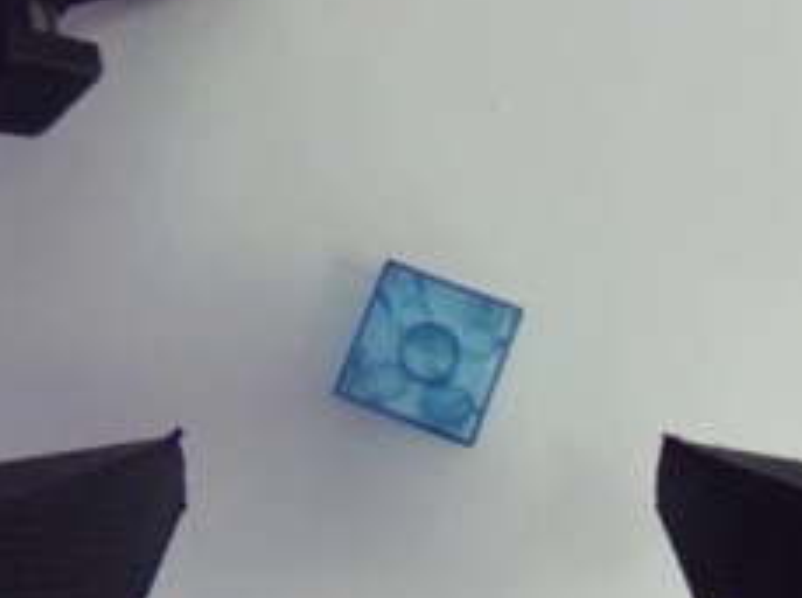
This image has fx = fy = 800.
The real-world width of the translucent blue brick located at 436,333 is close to 3.1 centimeters.
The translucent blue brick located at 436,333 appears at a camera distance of 16.9 centimeters.
